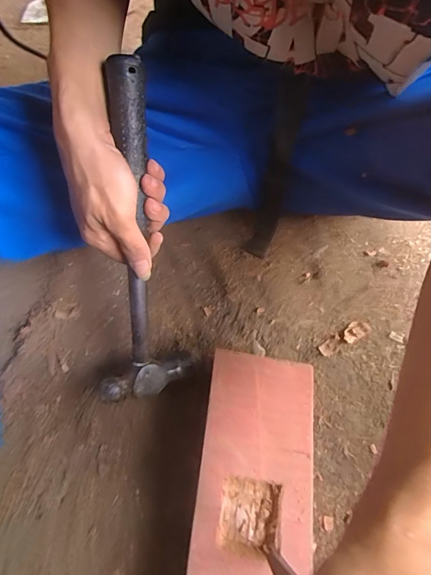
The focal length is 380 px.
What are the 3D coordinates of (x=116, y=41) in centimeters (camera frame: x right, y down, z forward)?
(-8.6, -21.3, 30.6)

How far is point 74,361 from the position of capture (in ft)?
1.41

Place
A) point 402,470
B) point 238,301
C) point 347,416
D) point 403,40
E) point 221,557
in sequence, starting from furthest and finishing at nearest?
point 238,301 > point 347,416 > point 221,557 > point 403,40 > point 402,470

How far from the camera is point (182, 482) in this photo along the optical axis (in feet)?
1.28

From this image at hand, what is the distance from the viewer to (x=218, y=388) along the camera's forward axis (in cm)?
36.0

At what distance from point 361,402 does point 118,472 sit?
10.13 inches

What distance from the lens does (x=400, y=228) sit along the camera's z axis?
492mm

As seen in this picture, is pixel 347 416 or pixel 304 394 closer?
pixel 304 394

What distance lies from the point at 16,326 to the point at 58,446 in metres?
0.15

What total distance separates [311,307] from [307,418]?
13.6 centimetres

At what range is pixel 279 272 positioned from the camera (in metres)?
0.47

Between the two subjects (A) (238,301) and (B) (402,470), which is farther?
(A) (238,301)

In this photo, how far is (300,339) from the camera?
1.444ft

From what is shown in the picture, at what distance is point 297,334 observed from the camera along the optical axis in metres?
0.44

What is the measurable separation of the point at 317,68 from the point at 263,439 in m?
0.32

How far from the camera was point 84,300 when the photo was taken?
457 mm

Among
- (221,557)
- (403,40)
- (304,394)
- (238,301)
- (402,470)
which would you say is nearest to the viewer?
(402,470)

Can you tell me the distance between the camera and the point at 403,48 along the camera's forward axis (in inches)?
8.83

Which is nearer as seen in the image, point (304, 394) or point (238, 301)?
point (304, 394)

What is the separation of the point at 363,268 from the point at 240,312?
0.525 feet

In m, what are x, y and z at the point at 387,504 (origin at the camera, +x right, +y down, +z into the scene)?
(0.074, 0.093, 0.179)

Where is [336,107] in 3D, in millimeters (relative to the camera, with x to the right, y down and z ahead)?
(103, -154, 318)

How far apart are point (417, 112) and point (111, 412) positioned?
1.289 ft
